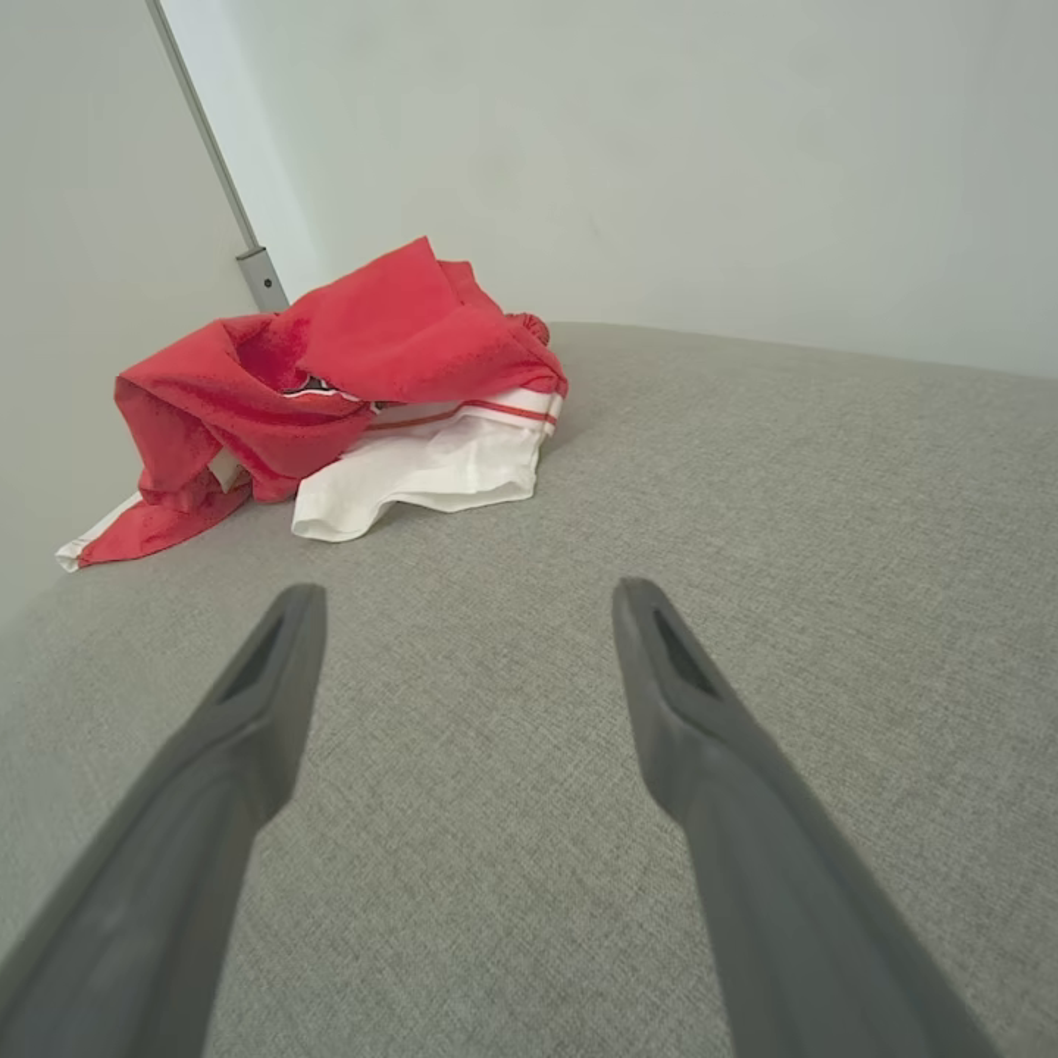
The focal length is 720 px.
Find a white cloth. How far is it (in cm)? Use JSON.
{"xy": [445, 457], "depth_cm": 35.5}
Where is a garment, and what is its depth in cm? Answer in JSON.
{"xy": [256, 401], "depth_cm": 36.9}
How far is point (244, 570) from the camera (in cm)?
37.4
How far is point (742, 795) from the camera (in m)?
0.075
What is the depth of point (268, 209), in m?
1.042
